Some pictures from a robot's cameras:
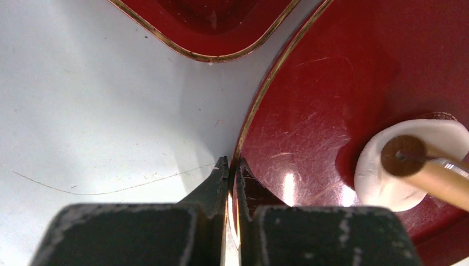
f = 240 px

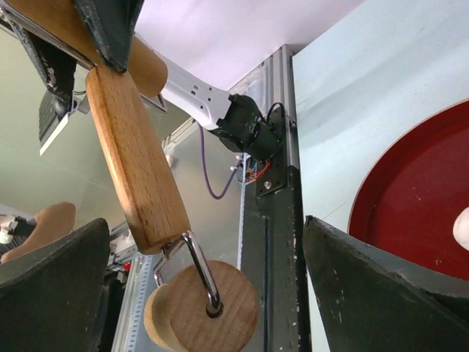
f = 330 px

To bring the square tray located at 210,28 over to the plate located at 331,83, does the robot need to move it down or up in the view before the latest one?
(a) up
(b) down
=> b
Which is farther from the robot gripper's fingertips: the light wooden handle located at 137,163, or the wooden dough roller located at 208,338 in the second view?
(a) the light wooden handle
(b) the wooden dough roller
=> b
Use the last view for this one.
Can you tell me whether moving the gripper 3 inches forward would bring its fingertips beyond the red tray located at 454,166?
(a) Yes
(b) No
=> b
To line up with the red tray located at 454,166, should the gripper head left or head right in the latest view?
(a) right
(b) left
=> a
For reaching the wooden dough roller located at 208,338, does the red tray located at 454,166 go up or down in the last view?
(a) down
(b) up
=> a
